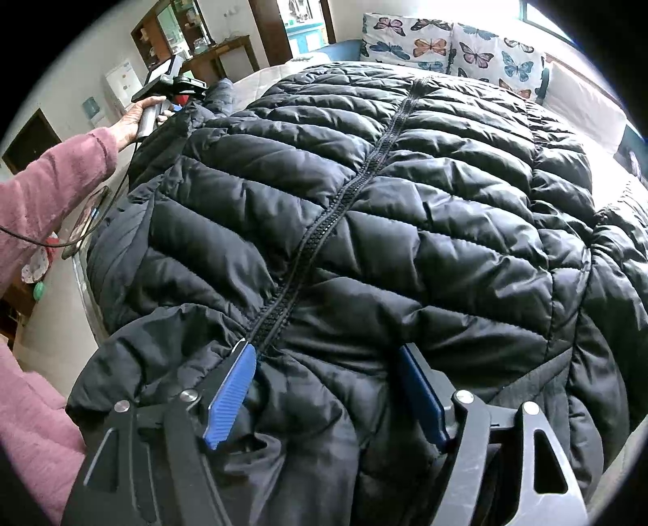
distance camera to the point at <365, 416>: 0.094 meters
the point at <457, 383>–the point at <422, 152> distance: 0.161 meters
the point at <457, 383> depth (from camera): 0.095 meters
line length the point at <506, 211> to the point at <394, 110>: 0.151 meters
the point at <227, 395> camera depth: 0.075 meters
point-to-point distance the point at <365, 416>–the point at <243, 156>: 0.200 meters
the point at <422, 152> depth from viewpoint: 0.163 meters
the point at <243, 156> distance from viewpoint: 0.179 meters
